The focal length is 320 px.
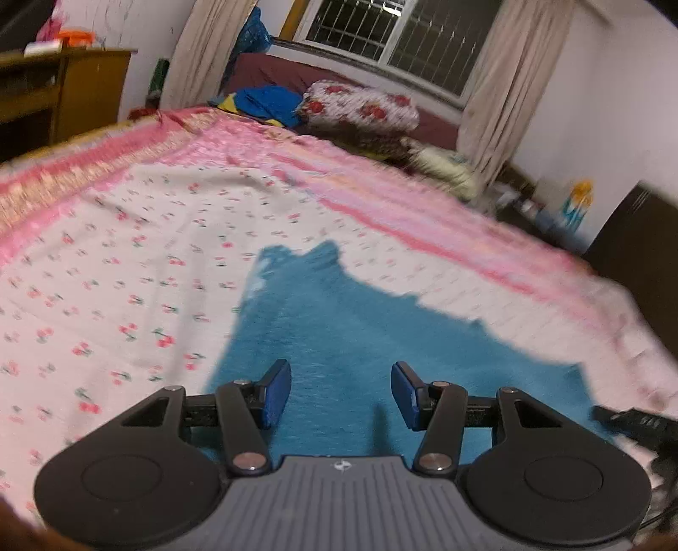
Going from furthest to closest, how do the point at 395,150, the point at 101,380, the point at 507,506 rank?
the point at 395,150 → the point at 101,380 → the point at 507,506

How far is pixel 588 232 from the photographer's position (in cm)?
139.7

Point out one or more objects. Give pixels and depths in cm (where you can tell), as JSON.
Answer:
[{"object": "barred window", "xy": [403, 33]}, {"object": "wooden cabinet", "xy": [63, 84]}, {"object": "white sheet", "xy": [126, 262], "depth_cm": 24.6}, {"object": "teal garment", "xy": [351, 339], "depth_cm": 22.7}]

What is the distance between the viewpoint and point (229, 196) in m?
0.376

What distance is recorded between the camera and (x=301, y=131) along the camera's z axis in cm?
143.4

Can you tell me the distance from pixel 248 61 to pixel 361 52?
785mm

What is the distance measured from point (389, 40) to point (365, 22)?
0.229m

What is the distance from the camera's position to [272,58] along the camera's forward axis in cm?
160.0

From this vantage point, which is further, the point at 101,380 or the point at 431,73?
the point at 431,73

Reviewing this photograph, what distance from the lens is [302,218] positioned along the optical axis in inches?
16.57

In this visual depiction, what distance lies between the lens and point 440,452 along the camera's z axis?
0.062 metres

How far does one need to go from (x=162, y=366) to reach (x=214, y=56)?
2.105m

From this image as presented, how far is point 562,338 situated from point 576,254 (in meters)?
1.125

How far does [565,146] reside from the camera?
1641 mm

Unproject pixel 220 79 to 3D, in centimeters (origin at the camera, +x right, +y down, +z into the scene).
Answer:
(-77.7, -137.1, 157.1)

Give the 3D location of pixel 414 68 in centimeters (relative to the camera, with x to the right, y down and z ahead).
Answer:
(51.7, -158.6, 176.8)

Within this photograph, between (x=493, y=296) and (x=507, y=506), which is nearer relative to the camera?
(x=507, y=506)

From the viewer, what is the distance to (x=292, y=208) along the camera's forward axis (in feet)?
1.377
